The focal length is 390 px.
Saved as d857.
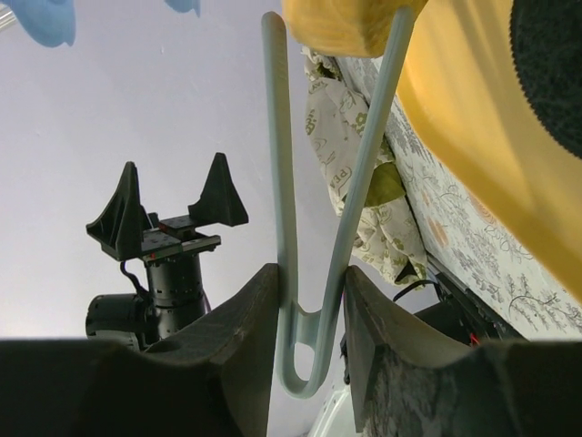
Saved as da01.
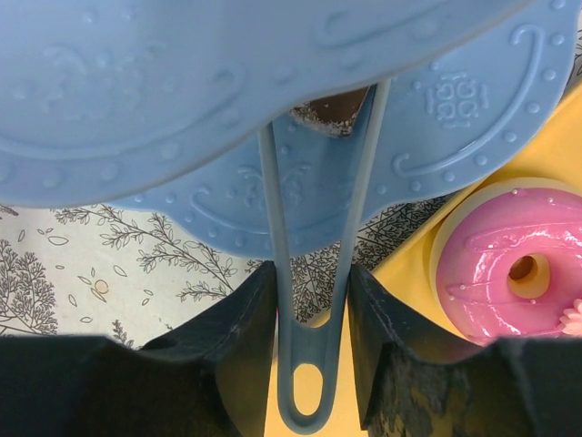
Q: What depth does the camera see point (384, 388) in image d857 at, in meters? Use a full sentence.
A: Point (384, 388) in image d857 appears at a camera distance of 0.063 m.
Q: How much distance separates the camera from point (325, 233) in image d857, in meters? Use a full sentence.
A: In camera coordinates, point (325, 233) in image d857 has a depth of 0.779 m.
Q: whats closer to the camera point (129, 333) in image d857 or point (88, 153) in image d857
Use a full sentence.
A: Of point (129, 333) in image d857 and point (88, 153) in image d857, the lower depth value goes to point (129, 333) in image d857.
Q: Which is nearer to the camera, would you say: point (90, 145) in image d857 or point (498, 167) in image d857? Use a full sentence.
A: For point (90, 145) in image d857 versus point (498, 167) in image d857, closer to the camera is point (498, 167) in image d857.
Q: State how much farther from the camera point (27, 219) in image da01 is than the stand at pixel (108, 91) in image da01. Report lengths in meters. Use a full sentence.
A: The front-to-back separation from the stand at pixel (108, 91) in image da01 back to point (27, 219) in image da01 is 0.143 m.
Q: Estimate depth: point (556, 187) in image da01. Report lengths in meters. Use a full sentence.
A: The distance between the lens and point (556, 187) in image da01 is 0.132 m.
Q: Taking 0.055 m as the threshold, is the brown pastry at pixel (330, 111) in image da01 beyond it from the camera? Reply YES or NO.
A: YES
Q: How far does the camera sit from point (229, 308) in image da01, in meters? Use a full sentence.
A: Relative to the camera, point (229, 308) in image da01 sits at a depth of 0.097 m.
